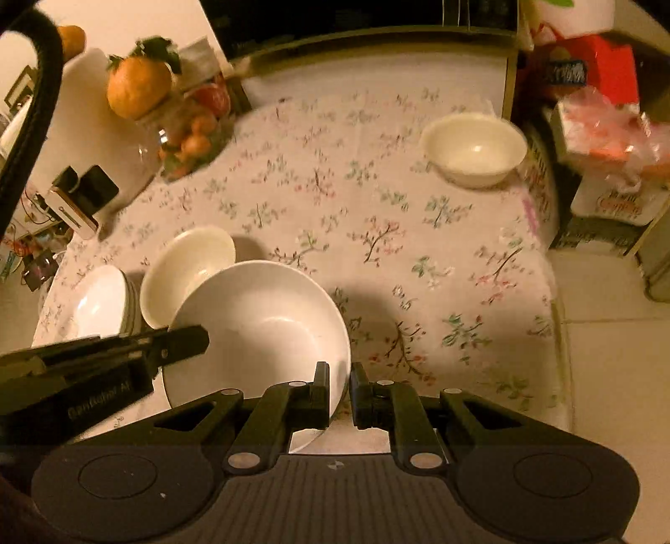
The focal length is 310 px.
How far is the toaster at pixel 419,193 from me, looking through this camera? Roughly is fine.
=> There isn't a toaster in this view.
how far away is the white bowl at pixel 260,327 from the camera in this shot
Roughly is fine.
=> Roughly 7 in.
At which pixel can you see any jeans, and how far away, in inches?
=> I don't see any jeans in this image.
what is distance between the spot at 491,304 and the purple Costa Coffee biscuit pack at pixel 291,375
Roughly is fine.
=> I don't see a purple Costa Coffee biscuit pack.
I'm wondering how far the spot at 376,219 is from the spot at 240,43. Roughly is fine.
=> Roughly 14 in.
